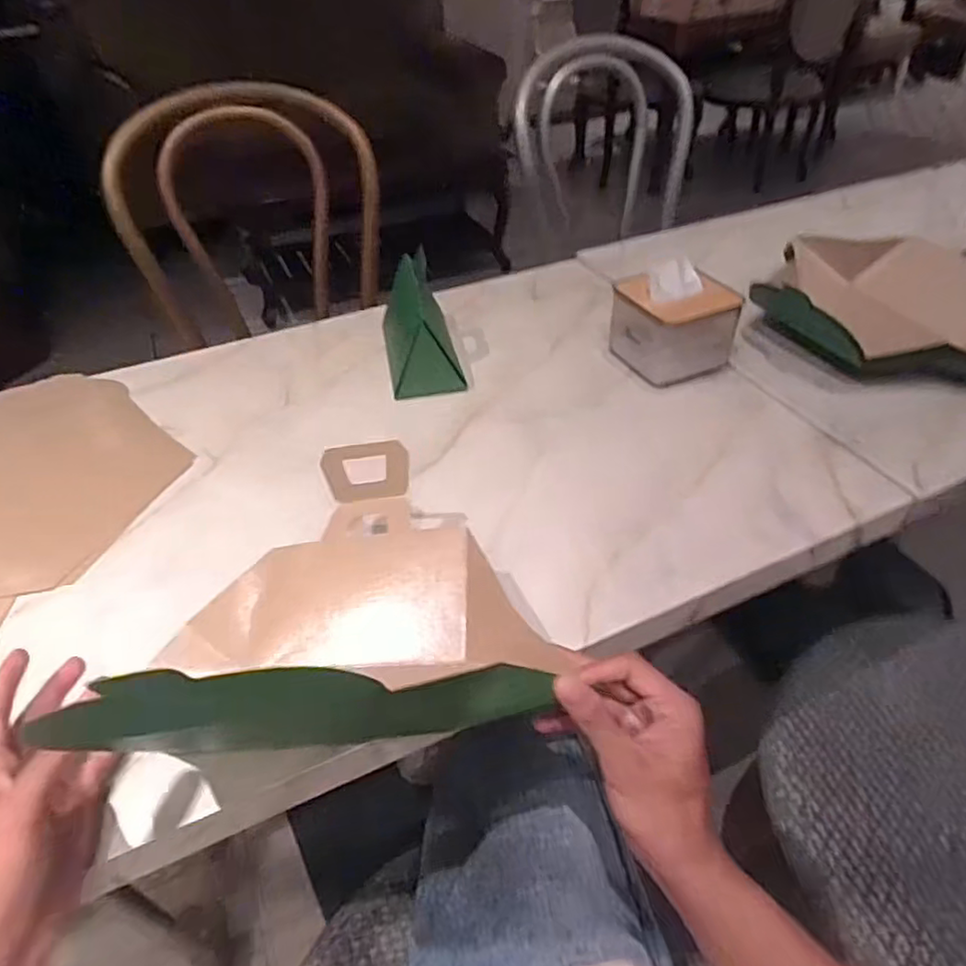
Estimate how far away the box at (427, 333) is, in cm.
76.0
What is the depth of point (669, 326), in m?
0.695
